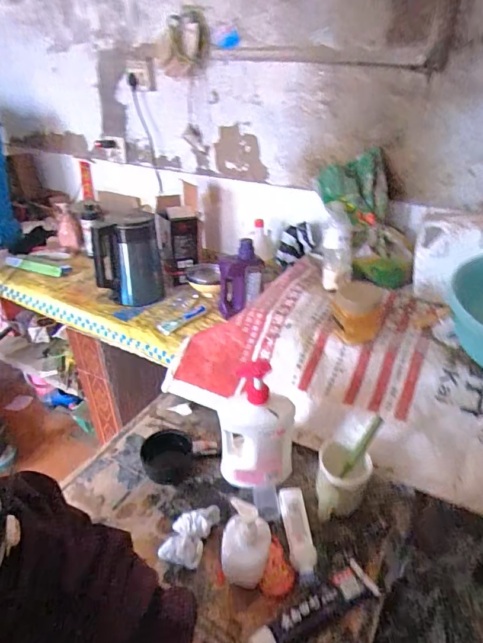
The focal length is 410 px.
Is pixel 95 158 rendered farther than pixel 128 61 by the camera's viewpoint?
Yes

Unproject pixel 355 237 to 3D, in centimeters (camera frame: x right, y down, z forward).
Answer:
(28.5, -21.1, 101.4)

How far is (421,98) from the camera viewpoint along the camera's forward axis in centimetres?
91.8

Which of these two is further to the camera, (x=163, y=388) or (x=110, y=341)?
(x=110, y=341)

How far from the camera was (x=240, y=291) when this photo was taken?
116.9 centimetres

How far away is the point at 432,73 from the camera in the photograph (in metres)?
0.88

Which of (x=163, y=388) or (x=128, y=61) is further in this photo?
(x=128, y=61)

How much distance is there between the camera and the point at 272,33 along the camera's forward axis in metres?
1.03

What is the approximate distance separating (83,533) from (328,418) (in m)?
0.52

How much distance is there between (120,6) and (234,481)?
133.9cm

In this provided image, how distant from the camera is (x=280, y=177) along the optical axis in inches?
45.79

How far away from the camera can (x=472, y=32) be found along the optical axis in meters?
0.81

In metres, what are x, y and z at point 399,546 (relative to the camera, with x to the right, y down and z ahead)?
(0.251, 0.359, 0.646)

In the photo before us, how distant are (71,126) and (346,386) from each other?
1.36 meters

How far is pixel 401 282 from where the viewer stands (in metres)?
1.01

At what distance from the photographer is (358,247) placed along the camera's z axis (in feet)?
3.29

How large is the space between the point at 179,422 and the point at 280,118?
825 mm

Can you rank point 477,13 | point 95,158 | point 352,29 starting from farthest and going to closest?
point 95,158 > point 352,29 > point 477,13

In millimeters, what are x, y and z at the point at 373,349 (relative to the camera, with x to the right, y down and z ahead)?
(269, 56, 827)

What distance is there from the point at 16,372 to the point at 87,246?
2.703ft

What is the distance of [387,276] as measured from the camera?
3.282ft

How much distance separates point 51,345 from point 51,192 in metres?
0.63

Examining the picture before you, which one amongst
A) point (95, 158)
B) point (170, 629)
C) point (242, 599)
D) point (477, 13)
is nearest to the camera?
point (170, 629)
